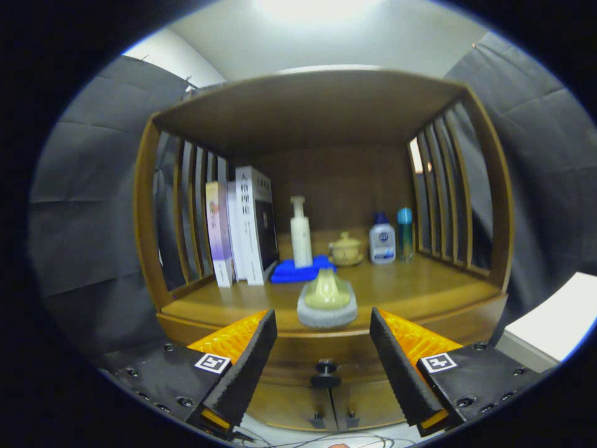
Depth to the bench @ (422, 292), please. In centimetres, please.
24.9 cm
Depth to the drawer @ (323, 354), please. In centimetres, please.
18.6 cm
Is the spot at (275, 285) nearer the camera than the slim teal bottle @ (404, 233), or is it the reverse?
the spot at (275, 285)
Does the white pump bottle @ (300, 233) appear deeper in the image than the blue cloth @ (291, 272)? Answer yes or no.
yes
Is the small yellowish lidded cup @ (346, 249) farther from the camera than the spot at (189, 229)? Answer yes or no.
yes
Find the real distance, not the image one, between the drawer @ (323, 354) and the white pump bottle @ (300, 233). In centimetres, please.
31.2 cm
